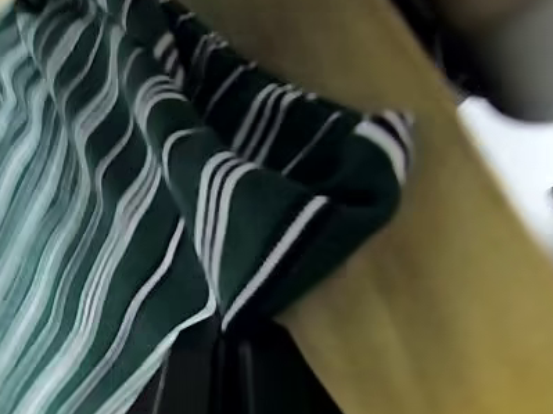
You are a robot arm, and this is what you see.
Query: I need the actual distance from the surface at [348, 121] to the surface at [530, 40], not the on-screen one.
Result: ~0.038 meters
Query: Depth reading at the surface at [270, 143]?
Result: ~0.107 meters
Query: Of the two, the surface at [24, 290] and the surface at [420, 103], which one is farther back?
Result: the surface at [24, 290]
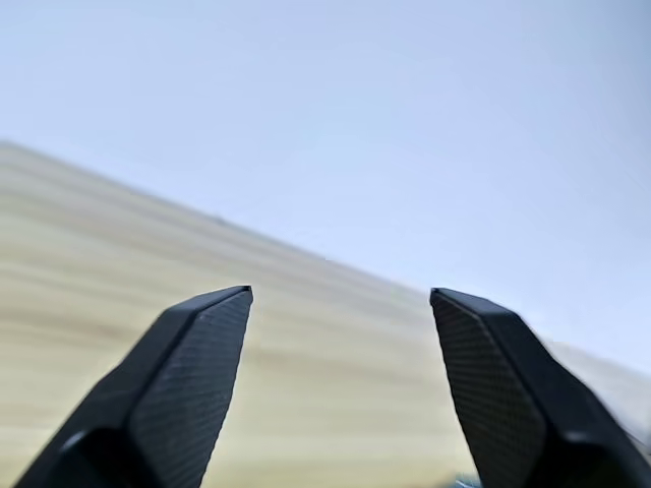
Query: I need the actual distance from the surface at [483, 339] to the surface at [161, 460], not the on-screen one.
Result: ~0.066 meters
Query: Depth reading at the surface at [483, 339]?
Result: ~0.067 meters
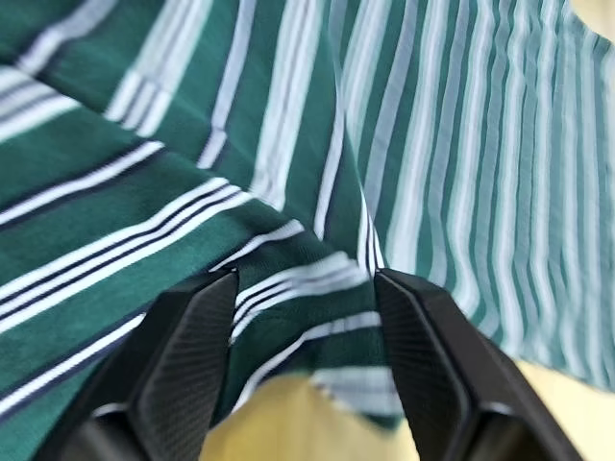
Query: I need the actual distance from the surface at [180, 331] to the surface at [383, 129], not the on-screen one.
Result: ~0.133 meters
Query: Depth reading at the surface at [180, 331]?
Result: ~0.062 meters
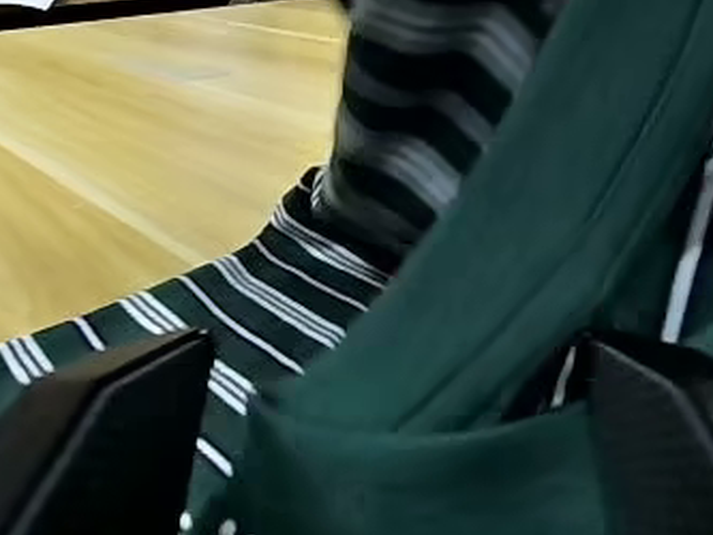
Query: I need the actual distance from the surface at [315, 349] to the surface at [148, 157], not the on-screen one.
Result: ~0.225 meters
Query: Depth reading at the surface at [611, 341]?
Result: ~0.089 meters
